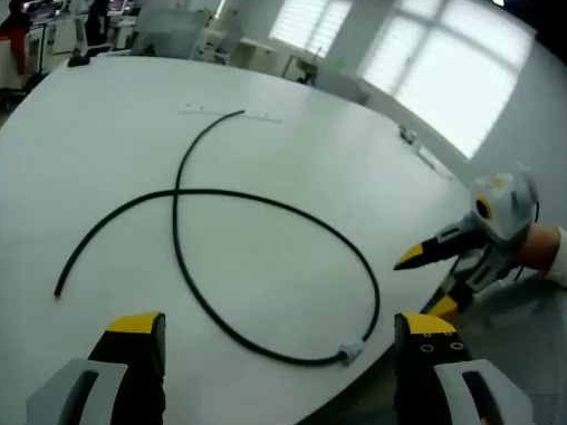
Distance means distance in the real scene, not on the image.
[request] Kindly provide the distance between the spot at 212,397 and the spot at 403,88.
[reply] 110 in
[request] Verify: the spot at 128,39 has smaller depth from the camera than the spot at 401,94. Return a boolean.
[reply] True
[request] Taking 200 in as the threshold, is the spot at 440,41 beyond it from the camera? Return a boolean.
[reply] False
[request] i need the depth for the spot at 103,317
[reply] 6 in
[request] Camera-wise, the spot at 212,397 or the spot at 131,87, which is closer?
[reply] The spot at 212,397
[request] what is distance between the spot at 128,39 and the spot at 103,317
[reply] 62 in
